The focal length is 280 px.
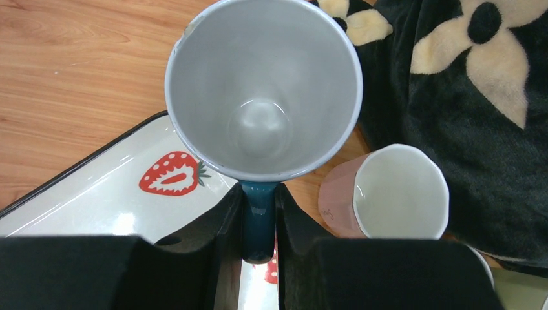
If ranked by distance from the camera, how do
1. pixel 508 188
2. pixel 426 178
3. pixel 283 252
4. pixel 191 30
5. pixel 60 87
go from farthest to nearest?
1. pixel 60 87
2. pixel 508 188
3. pixel 426 178
4. pixel 191 30
5. pixel 283 252

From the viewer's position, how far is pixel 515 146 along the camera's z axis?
229 millimetres

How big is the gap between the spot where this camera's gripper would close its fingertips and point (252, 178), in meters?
0.044

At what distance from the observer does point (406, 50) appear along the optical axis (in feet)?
1.000

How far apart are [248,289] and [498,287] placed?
0.760ft

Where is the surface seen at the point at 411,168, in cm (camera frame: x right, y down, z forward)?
(11.7, 1.3, 22.9)

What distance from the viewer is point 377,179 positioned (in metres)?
0.278

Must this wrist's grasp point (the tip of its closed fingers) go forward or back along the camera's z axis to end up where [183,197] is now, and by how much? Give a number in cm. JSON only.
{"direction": "forward", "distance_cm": 13.5}

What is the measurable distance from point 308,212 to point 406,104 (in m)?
0.163

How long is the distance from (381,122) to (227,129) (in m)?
0.230

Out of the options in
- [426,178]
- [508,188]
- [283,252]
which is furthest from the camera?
[508,188]

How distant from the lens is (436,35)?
10.61 inches

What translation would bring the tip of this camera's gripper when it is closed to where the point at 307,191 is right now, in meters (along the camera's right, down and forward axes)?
(0.046, 0.023, 0.164)

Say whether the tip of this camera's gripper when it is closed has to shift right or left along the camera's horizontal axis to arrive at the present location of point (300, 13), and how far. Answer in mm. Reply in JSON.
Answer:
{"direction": "right", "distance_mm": 18}

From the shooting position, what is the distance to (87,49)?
0.976 feet

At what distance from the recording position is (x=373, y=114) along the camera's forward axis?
1.063 feet

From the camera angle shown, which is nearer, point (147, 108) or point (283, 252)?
point (283, 252)

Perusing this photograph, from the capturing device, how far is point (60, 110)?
28.1 centimetres

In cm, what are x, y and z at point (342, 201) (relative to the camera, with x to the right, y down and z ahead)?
(5.7, 3.8, 22.2)

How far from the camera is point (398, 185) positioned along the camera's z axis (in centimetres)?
25.4

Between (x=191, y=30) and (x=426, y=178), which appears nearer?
(x=191, y=30)

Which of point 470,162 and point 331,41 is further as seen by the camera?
point 470,162

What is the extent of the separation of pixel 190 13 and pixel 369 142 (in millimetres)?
259

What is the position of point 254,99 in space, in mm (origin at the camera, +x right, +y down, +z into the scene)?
(-9, -31, 160)

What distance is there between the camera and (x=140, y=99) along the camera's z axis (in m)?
0.298

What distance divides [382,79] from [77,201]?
0.353m

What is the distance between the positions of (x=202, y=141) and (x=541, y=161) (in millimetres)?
265
